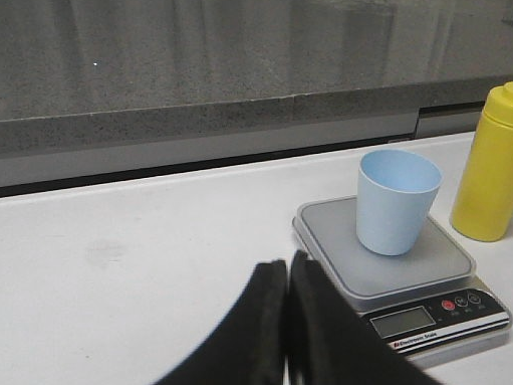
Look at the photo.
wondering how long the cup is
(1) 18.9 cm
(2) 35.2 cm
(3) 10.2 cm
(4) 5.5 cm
(3)
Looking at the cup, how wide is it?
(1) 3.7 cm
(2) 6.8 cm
(2)
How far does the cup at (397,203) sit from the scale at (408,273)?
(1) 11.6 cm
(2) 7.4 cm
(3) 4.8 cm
(2)
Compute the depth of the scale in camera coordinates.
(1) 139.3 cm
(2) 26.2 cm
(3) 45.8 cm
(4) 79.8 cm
(3)
